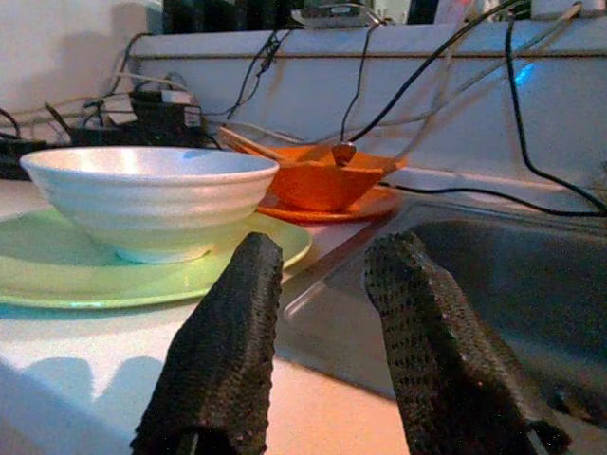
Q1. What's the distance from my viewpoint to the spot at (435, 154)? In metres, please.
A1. Around 0.563 metres

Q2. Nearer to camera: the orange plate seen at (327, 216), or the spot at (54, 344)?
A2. The spot at (54, 344)

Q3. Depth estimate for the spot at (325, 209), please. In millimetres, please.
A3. Around 422 millimetres

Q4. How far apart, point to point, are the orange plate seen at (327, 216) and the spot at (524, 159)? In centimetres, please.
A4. Around 25.5 centimetres

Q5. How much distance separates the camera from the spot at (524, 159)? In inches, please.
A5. Around 17.9 inches

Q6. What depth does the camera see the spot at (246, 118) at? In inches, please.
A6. Around 27.8 inches

